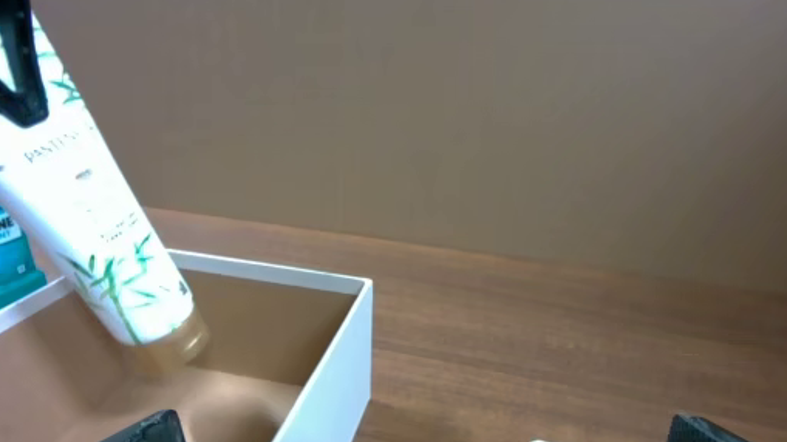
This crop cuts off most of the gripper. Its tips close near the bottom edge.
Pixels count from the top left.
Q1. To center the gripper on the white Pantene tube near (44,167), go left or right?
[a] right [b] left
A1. [b] left

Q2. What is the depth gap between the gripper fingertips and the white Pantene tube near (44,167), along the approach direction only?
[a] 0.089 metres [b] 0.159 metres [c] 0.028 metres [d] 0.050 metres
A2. [b] 0.159 metres

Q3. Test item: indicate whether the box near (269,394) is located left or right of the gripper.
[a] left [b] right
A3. [a] left

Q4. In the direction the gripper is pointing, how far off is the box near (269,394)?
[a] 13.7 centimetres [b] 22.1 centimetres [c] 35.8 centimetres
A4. [b] 22.1 centimetres

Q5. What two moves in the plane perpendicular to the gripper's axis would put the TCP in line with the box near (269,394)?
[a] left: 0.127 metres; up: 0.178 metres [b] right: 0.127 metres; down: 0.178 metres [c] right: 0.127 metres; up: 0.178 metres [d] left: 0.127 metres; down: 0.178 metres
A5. [d] left: 0.127 metres; down: 0.178 metres

